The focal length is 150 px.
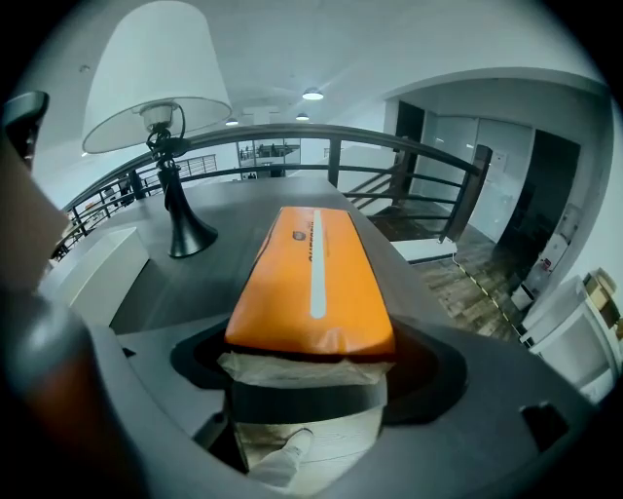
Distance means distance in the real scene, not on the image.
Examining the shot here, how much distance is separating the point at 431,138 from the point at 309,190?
480.5 cm

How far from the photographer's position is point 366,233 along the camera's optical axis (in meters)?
0.260

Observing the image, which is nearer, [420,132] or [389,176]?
[389,176]

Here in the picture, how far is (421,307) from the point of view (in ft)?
0.445

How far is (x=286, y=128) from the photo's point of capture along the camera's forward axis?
0.675 meters

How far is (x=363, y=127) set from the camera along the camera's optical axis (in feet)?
10.584

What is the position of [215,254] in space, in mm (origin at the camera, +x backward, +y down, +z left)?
(-202, 14, 148)

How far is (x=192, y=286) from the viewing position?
0.496 feet

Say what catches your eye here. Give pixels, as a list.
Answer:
- white box (88, 269)

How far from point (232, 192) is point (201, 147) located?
1.713 ft

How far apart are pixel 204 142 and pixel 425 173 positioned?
467.0 centimetres

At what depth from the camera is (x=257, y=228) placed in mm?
268

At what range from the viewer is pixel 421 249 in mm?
1430

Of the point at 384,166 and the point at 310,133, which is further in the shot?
the point at 384,166

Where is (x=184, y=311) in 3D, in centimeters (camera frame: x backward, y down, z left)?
(-12.2, 7.1, 13.9)

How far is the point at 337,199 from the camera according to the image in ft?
1.369

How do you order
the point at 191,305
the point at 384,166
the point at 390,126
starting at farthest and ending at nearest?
1. the point at 390,126
2. the point at 384,166
3. the point at 191,305

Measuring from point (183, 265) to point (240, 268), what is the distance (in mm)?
99
